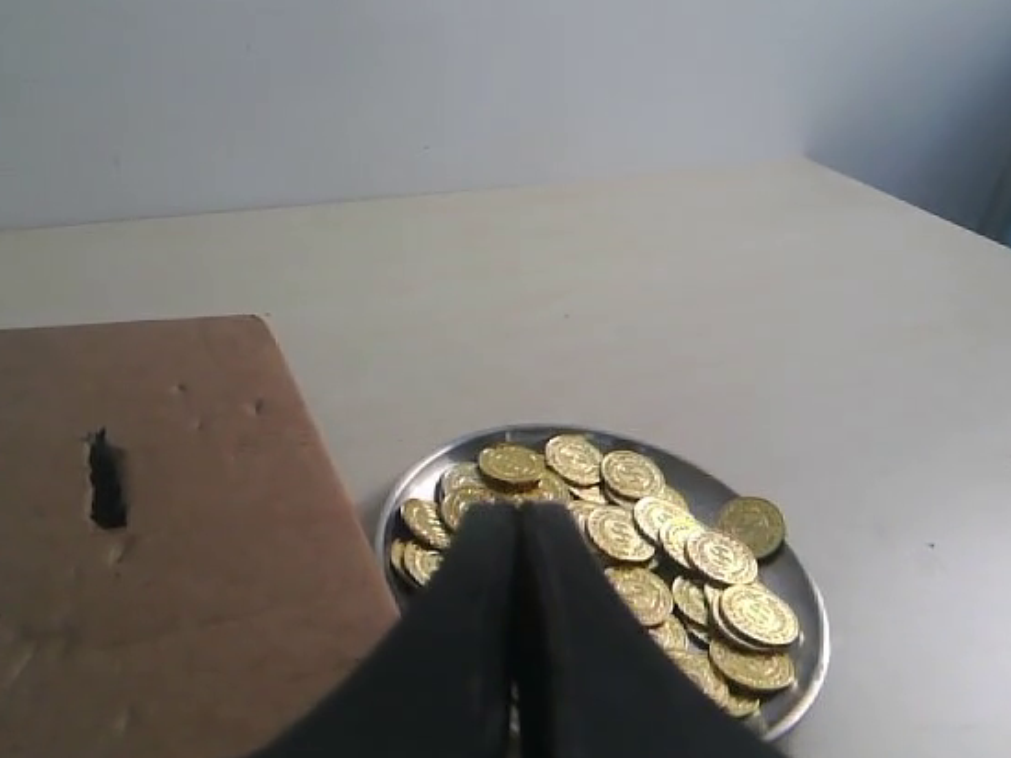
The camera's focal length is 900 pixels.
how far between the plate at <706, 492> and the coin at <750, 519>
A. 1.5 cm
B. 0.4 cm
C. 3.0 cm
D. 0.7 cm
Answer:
C.
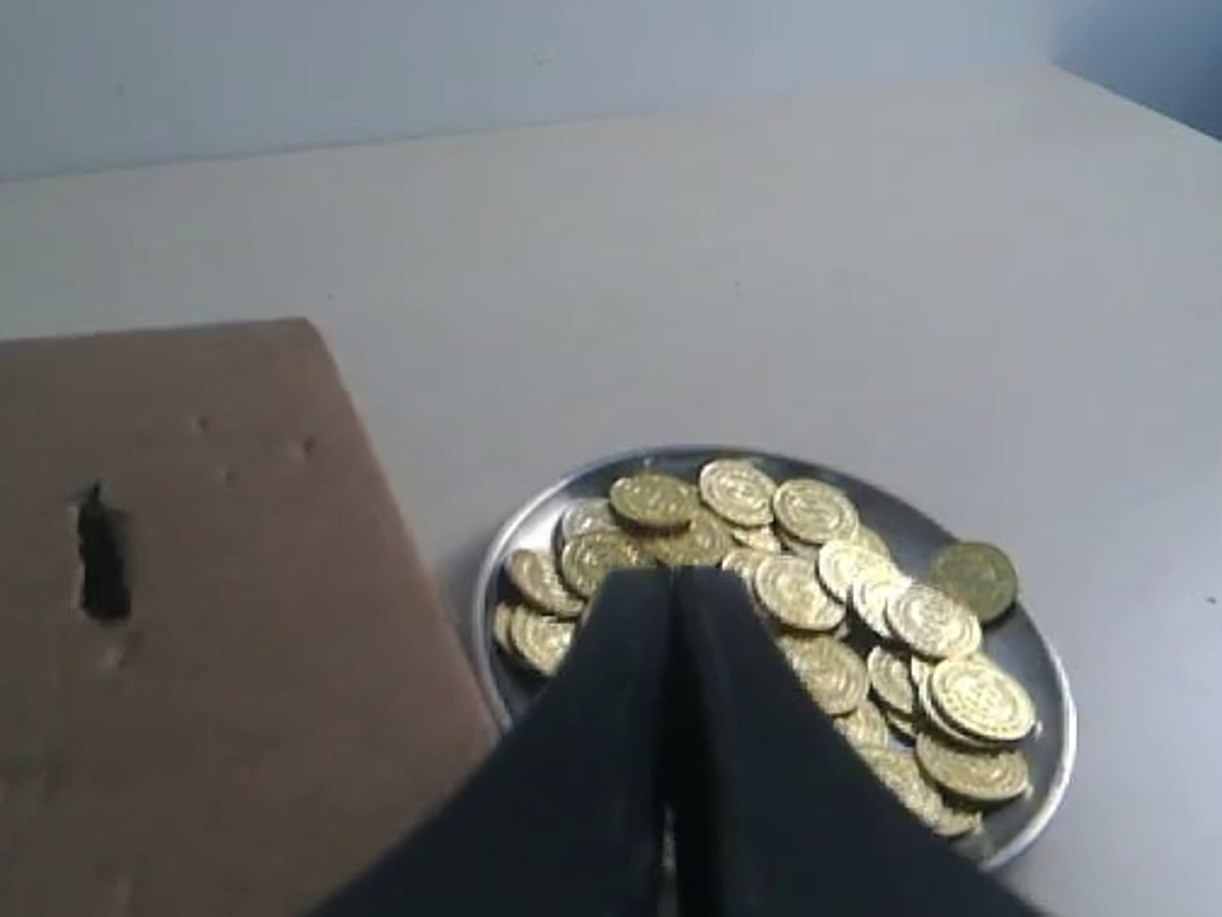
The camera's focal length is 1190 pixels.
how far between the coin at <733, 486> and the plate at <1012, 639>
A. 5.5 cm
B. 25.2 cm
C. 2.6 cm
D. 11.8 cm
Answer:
D.
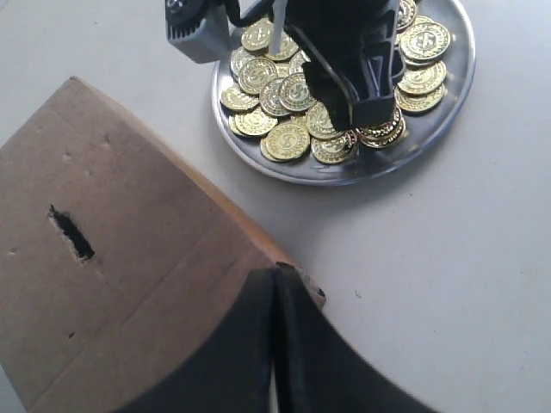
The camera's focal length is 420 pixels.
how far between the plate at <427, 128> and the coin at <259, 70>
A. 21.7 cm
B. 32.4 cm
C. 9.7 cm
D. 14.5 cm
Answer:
D.
